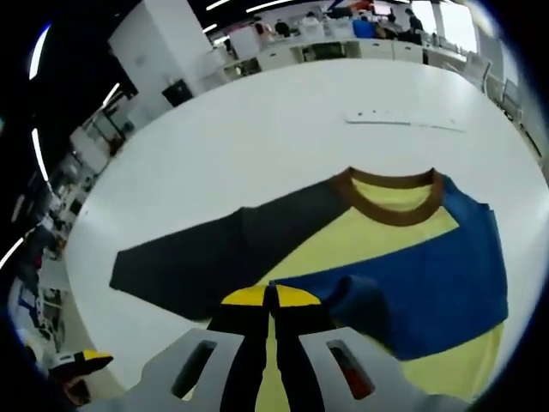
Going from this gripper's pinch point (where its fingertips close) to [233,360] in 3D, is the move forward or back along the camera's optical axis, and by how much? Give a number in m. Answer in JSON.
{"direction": "back", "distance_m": 0.083}

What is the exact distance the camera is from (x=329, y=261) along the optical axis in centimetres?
16.4

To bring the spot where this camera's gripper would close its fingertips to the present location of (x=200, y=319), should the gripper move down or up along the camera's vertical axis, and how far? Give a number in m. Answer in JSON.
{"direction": "down", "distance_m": 0.074}

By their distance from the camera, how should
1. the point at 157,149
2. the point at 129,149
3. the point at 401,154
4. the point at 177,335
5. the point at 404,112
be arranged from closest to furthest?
the point at 177,335 < the point at 401,154 < the point at 404,112 < the point at 157,149 < the point at 129,149

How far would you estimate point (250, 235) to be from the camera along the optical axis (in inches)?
8.35

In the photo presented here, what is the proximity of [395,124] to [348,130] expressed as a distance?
0.319 feet

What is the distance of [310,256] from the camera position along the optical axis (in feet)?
0.572

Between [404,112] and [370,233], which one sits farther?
[404,112]

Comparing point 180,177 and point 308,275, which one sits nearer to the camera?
point 308,275

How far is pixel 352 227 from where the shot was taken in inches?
6.89

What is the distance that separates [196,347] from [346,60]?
92.0 cm

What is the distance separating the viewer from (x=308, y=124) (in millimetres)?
312

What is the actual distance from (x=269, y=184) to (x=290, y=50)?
2.110m

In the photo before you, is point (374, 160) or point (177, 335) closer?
point (177, 335)

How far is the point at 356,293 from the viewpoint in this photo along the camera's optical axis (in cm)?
13.7

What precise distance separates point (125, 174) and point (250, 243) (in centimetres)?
71.5

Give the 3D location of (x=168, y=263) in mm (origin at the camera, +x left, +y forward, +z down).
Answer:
(152, 229, 85)

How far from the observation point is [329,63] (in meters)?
0.553

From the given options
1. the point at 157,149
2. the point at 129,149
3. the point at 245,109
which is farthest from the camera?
the point at 129,149

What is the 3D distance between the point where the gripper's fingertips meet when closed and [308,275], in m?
0.044

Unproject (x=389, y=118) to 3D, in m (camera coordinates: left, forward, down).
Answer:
(-0.216, 0.255, -0.161)

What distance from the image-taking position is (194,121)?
1.849 feet

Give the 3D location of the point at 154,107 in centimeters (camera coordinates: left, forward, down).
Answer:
(192.3, 223.1, -163.4)

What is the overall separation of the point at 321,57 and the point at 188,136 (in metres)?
2.922

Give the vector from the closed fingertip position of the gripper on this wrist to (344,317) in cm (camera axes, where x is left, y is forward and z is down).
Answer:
(-5.4, 0.5, 4.4)

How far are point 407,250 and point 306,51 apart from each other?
3309 millimetres

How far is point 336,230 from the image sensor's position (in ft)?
0.590
